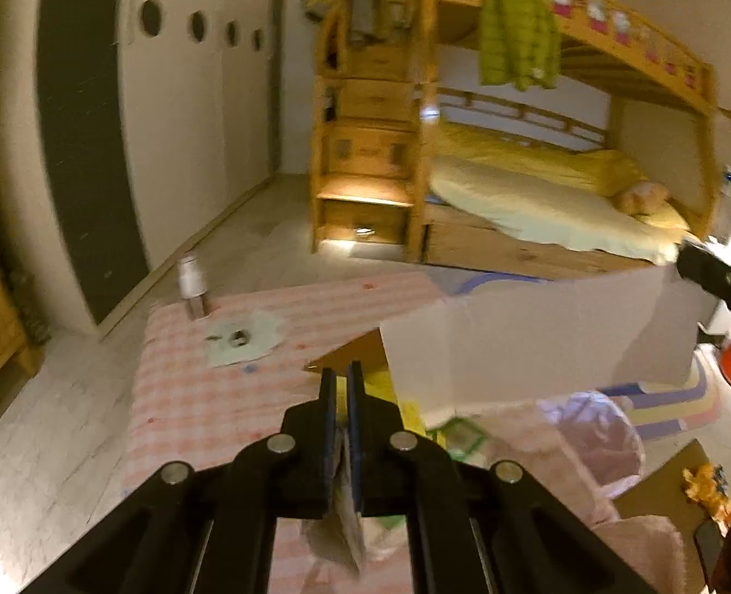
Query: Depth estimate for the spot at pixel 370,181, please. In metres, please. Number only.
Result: 1.596
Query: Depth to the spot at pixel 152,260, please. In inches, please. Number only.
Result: 46.7
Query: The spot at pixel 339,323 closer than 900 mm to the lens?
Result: Yep.
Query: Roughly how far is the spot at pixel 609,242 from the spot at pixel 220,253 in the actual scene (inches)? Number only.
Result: 75.1
